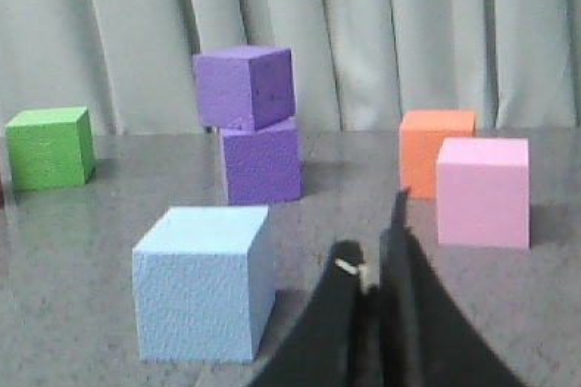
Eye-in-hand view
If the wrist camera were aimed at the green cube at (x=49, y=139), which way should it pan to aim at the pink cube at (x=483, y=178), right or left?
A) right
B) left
A) right
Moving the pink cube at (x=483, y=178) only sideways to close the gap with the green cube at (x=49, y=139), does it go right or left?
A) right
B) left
B) left
